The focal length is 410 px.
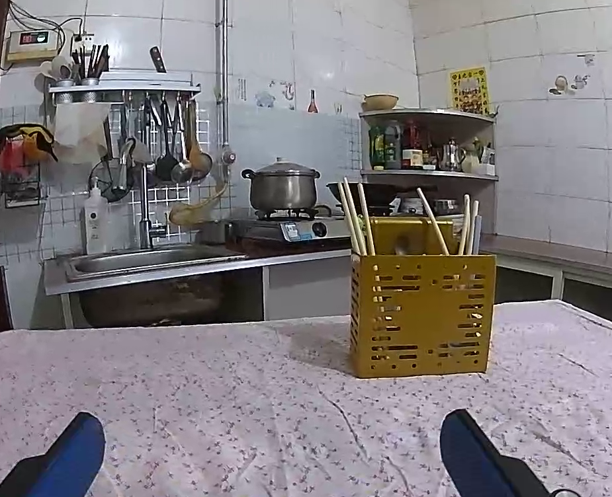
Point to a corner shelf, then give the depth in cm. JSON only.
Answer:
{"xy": [429, 145], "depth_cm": 215.7}

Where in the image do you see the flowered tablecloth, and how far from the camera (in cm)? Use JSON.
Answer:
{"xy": [257, 476], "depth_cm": 24.8}

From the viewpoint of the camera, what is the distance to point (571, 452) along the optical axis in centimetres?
24.6

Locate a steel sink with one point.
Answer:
(151,260)

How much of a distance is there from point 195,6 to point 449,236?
5.439 ft

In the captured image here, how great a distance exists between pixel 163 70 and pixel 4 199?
816 mm

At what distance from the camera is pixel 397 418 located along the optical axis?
32.5cm

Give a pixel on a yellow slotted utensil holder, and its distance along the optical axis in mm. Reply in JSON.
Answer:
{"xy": [423, 314], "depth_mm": 410}

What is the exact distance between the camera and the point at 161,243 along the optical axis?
1475 millimetres

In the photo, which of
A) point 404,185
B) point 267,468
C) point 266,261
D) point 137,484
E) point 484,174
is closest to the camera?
point 137,484

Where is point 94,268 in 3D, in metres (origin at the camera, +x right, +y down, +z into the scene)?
(-0.652, 0.049, 1.150)

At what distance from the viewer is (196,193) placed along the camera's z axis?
1625 mm

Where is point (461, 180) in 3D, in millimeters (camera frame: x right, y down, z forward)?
(913, -418, 2265)

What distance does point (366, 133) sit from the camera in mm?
2192

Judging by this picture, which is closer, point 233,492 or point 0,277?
point 233,492

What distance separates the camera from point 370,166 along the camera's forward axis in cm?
220.5

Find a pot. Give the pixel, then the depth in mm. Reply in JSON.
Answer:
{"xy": [282, 186], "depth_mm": 1450}

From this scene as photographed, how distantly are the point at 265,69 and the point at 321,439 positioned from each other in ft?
5.931

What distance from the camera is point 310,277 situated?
1375 millimetres

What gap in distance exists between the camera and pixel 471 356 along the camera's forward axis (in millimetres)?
415

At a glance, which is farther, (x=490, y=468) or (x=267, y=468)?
(x=267, y=468)

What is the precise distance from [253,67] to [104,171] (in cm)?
83.2
